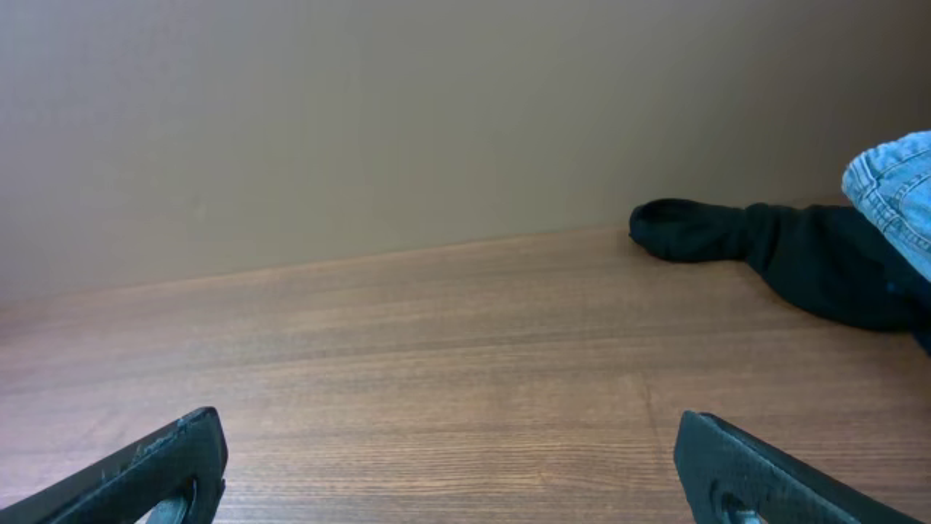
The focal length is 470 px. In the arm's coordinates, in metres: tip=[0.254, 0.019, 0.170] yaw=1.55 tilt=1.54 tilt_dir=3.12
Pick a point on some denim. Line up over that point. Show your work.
Denim: pixel (888, 175)
Spot straight below the gripper: below the picture
Error right in the picture ≈ 0.290 m
Error up in the picture ≈ 0.250 m
Picture right, in the arm's axes = (cos(yaw), sin(yaw)) = (cos(1.55), sin(1.55)) = (0.021, 1.000)
Picture up, in the arm's axes = (-sin(yaw), cos(yaw)) = (-1.000, 0.021)
Move = error right · picture right + error up · picture up = 0.290 · (0.021, 1.000) + 0.250 · (-1.000, 0.021) = (-0.244, 0.295) m
Target = tip + move = (0.254, 0.019) + (-0.244, 0.295) = (0.010, 0.314) m
Length of the move = √((-0.244)² + 0.295²) = 0.383 m
Lined up already (within 0.02 m)? 0.383 ≥ 0.02, so no
